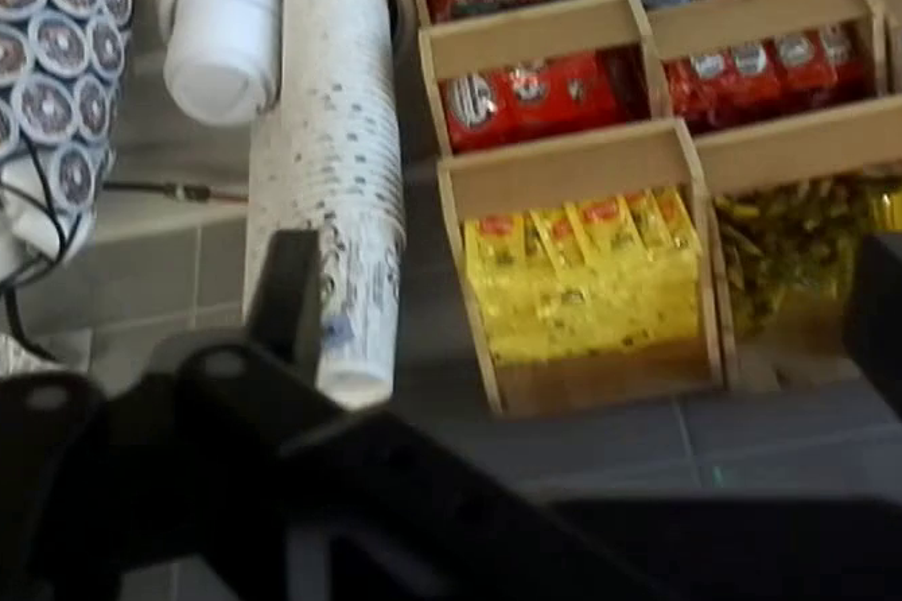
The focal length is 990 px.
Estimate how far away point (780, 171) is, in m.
0.627
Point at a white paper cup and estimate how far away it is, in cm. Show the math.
Position in the image: (224, 47)
Edges: (168, 44), (279, 44)
Size in the image = 279 − 168 = 111 px
True size ≈ 8.6 cm
Distance from the camera = focal length × true size ÷ size in the image = 990 × 8.6 ÷ 111 = 76.7 cm
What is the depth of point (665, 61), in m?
0.712
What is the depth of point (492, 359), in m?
0.689
